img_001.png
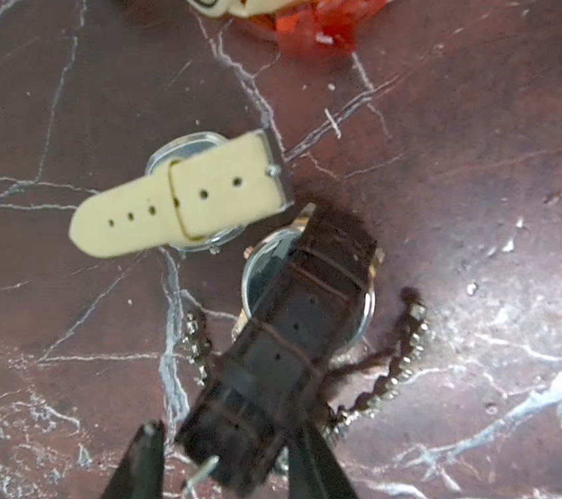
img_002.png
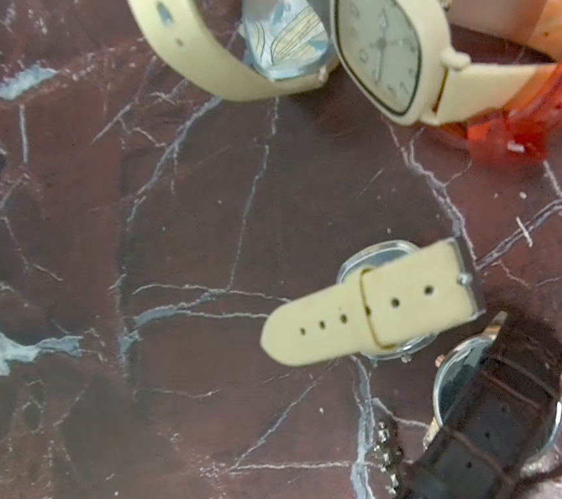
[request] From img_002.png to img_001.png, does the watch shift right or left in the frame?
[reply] Left
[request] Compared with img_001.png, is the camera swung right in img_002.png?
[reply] No
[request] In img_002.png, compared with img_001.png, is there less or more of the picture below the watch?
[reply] Less
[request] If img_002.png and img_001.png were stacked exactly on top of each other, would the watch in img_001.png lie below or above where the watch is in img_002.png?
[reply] Above
